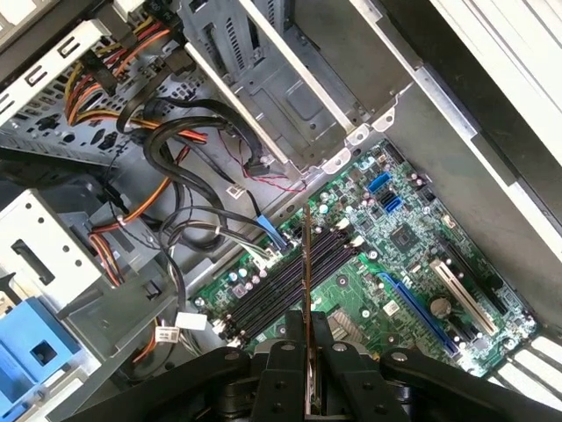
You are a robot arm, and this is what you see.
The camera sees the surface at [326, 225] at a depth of 32.9 centimeters.
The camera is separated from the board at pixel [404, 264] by 33.3 centimeters.
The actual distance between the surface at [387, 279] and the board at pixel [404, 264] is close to 2.2 centimeters.
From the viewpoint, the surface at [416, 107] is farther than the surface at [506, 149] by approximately 7.6 centimeters.
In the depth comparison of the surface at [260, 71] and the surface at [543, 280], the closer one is the surface at [543, 280].
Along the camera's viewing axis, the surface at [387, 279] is 33.0 centimeters out.
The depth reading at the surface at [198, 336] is 34.5 centimeters.
